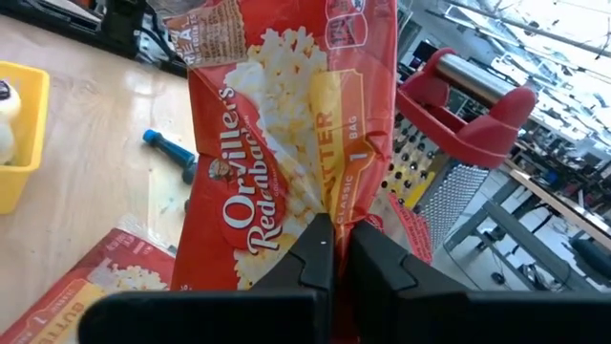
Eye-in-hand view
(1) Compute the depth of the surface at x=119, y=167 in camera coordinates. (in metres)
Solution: 0.316 metres.
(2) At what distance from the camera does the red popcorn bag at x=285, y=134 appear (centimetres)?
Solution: 11.0 centimetres.
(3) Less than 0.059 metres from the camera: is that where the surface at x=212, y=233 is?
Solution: No.
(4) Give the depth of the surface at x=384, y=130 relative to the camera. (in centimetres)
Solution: 10.1 centimetres.
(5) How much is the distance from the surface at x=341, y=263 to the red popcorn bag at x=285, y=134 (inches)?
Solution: 1.9 inches.
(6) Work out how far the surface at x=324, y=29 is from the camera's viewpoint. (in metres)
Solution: 0.106 metres.
